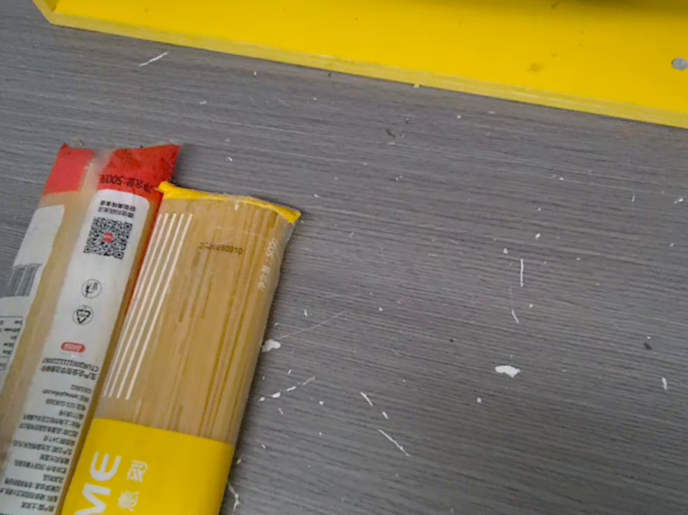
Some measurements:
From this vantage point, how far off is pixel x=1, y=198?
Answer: Maybe 38.1 cm.
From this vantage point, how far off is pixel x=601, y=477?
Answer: Maybe 24.4 cm.
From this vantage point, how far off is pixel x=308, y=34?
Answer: Maybe 38.7 cm.
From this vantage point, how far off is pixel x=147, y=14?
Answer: Maybe 42.0 cm.
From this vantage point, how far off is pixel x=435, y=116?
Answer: Maybe 35.5 cm.
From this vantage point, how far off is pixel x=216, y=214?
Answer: Maybe 31.4 cm.
